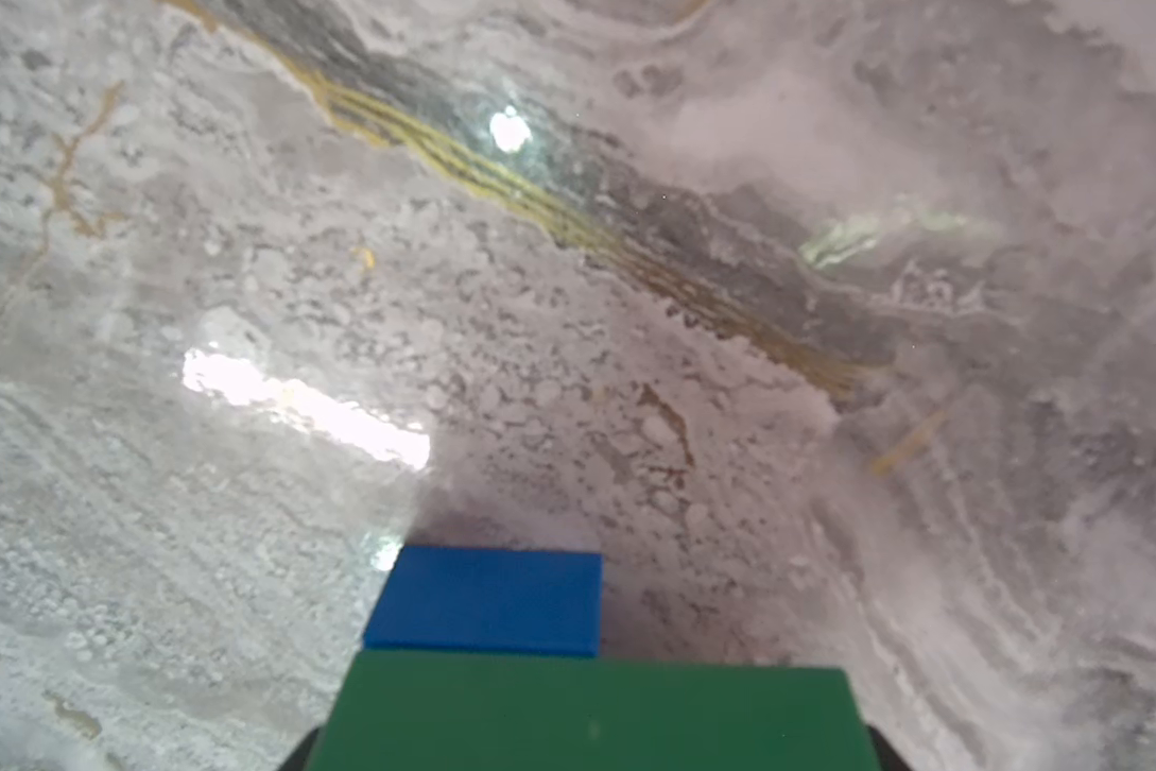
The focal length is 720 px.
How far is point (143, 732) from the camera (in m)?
0.132
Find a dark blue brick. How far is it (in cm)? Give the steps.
Pixel: (485, 613)
Endpoints: (379, 596), (600, 605)
Apparent size = √((600 - 379)² + (605 - 596)²) = 221 px
Physical size ≈ 3.2 cm
Depth = focal length × physical size / apparent size = 720 × 3.2 / 221 = 10.4 cm
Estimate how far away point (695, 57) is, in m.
0.084
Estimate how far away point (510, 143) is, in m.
0.089
